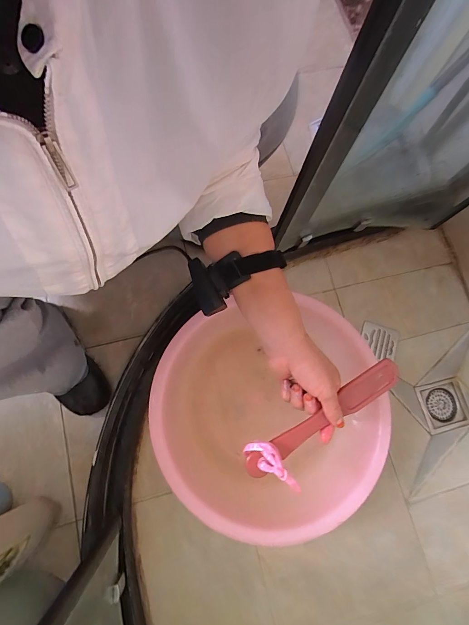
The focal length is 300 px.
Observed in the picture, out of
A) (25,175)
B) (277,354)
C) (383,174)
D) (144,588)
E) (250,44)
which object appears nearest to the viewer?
(25,175)

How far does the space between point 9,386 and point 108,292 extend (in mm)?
320

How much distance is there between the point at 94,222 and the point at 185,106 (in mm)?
95

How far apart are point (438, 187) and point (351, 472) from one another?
609 millimetres

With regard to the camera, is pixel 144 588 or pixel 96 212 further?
pixel 144 588

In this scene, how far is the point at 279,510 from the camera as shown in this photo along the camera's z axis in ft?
1.677

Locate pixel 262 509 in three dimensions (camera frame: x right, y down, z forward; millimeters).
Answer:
(48, 335, 519)

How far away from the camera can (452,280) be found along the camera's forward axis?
27.05 inches

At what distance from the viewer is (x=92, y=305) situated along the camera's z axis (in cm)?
63.5

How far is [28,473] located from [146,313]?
0.356 meters

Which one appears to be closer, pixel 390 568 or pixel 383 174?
pixel 390 568

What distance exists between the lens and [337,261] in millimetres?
671

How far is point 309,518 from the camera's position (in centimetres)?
49.0

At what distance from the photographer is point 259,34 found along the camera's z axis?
17.4cm

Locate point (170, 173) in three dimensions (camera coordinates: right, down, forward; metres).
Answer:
(-0.051, -0.110, 0.240)

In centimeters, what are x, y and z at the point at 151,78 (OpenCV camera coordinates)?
(-5.0, -14.1, 18.3)

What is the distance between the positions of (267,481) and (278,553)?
13.4cm

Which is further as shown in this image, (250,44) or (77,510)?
(77,510)

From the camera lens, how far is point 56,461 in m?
0.560

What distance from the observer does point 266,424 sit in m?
0.593

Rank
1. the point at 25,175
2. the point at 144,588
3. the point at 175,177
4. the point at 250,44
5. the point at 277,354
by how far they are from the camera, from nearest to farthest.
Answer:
the point at 25,175 → the point at 250,44 → the point at 175,177 → the point at 277,354 → the point at 144,588

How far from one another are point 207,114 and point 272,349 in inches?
9.47

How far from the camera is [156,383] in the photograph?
0.493 meters
